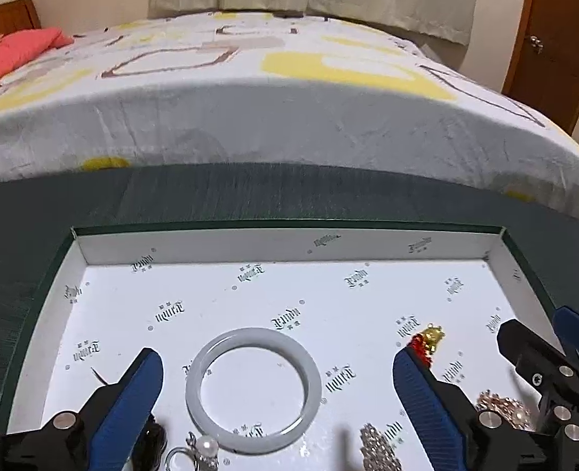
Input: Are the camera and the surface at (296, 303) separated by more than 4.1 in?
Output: yes
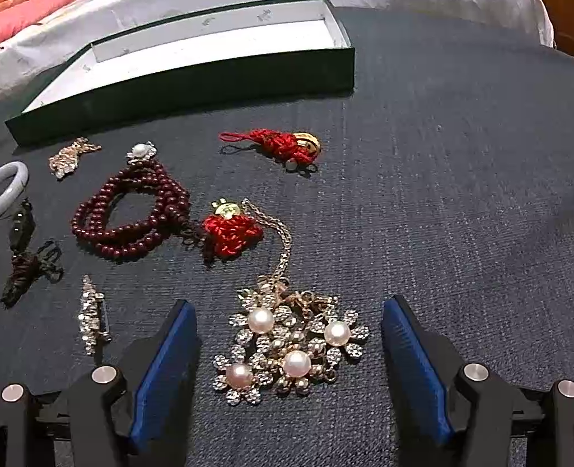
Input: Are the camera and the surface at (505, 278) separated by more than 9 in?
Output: no
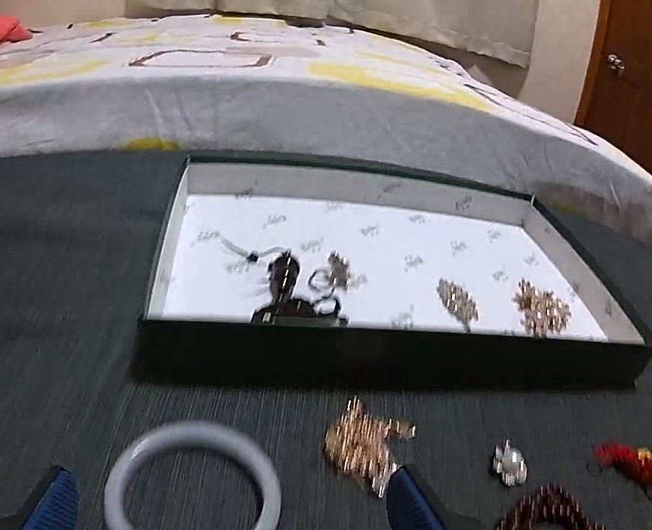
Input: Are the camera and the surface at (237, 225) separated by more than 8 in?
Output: yes
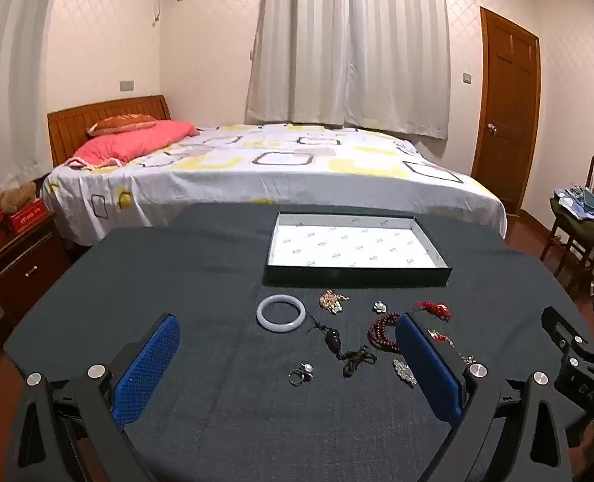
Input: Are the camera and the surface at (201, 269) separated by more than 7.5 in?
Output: yes
